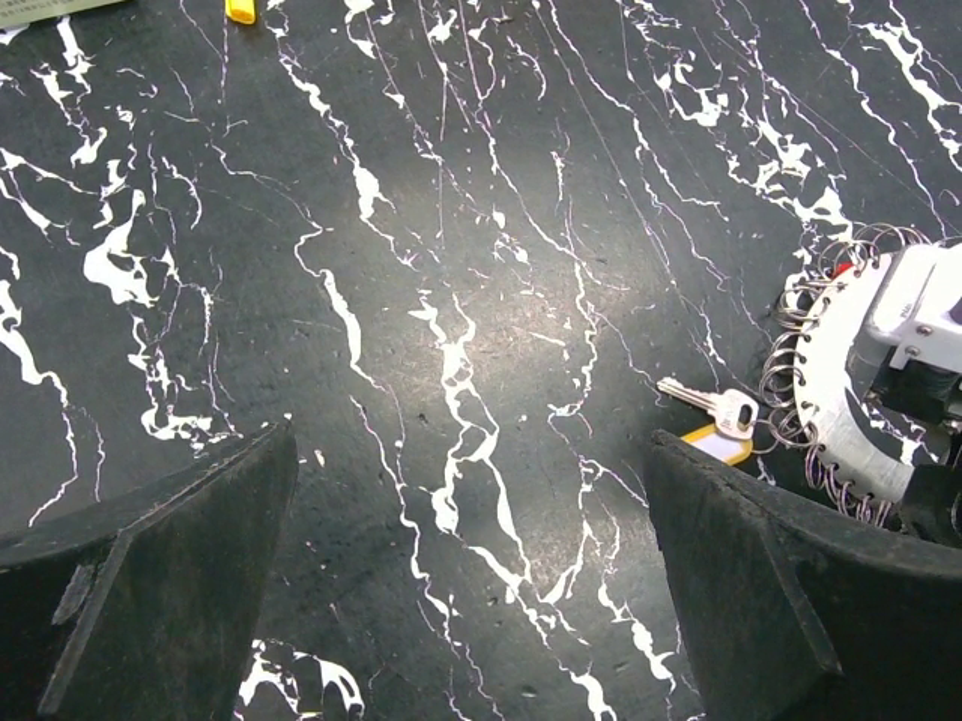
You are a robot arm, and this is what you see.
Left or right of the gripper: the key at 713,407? right
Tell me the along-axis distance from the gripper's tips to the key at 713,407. 9.2 cm
